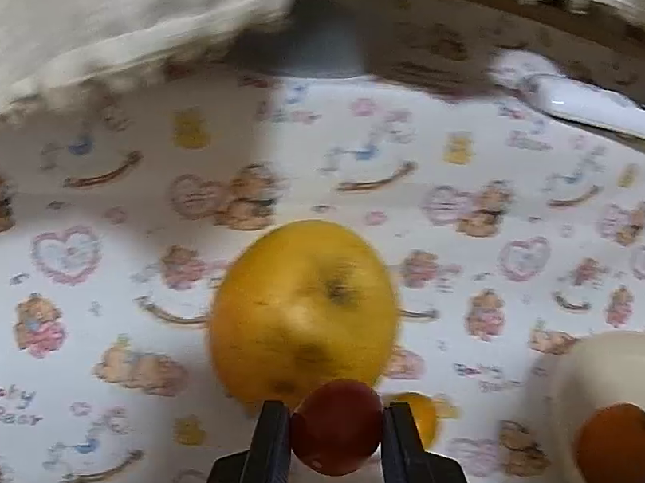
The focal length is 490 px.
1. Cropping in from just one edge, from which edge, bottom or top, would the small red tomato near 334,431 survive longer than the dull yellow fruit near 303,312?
Top
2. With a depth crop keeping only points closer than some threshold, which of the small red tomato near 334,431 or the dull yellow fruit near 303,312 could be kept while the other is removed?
The small red tomato
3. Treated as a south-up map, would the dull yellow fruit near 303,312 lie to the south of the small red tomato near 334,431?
Yes
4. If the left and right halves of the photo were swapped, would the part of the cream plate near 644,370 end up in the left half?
Yes
